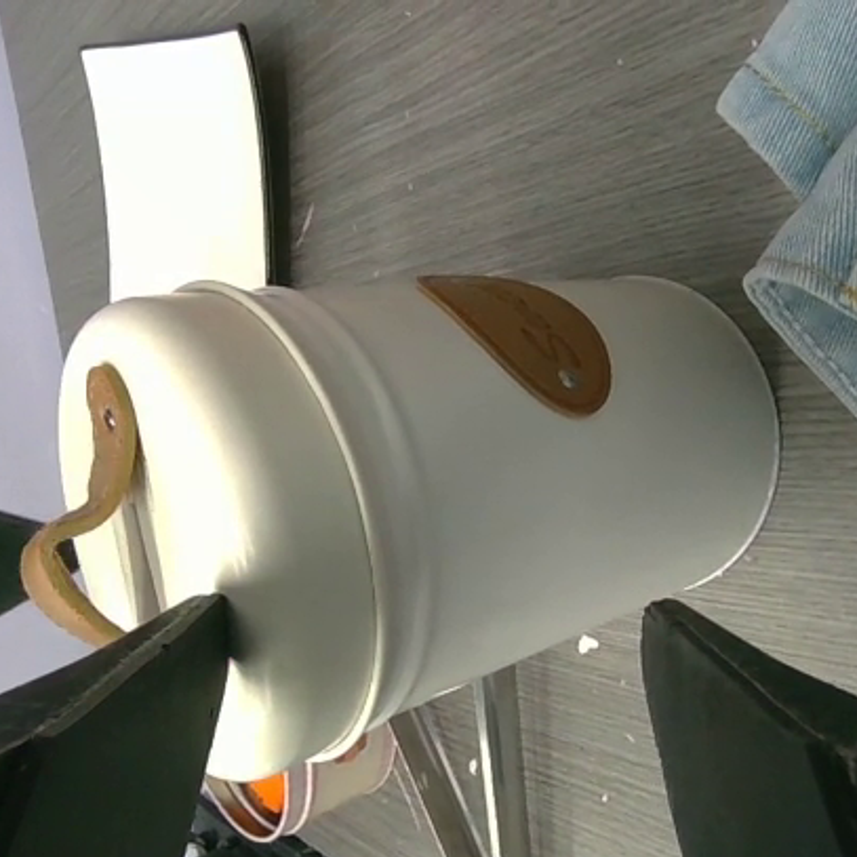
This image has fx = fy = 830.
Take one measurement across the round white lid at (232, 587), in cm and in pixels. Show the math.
Actual span ≈ 9.7 cm
Endpoints: (164, 296), (275, 772)
Span in pixels = sqrt((275 - 164)^2 + (772 - 296)^2) = 489 px
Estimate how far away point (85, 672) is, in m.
0.10
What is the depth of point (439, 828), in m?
0.39
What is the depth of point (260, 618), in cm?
14.4
